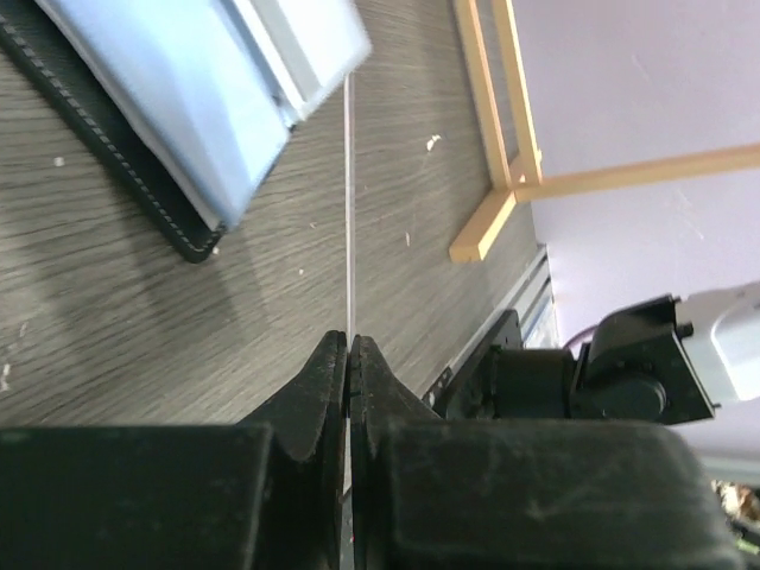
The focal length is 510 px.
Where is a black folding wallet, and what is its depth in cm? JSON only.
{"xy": [27, 36], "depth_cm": 12.9}
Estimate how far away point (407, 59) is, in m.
0.338
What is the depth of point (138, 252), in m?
0.157
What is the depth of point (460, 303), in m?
0.386
